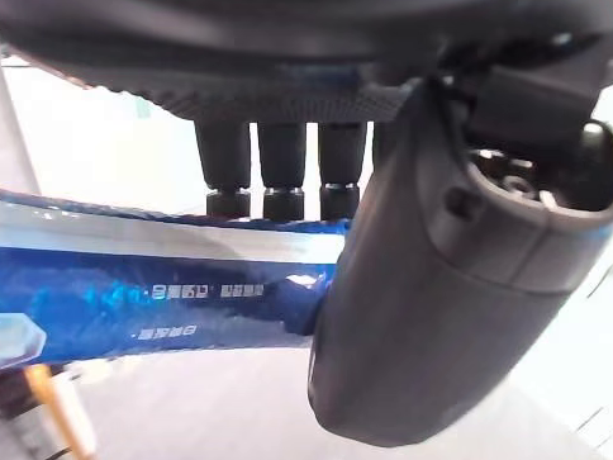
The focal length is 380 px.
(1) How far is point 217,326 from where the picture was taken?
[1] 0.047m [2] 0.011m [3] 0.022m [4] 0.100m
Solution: [4] 0.100m
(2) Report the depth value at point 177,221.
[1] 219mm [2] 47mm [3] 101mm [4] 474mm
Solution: [3] 101mm
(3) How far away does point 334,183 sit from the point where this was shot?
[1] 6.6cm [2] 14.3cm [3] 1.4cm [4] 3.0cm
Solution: [2] 14.3cm
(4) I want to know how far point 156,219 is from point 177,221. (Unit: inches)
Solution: 0.2in
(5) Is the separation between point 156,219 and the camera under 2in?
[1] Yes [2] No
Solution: [2] No
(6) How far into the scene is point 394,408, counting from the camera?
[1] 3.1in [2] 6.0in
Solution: [1] 3.1in
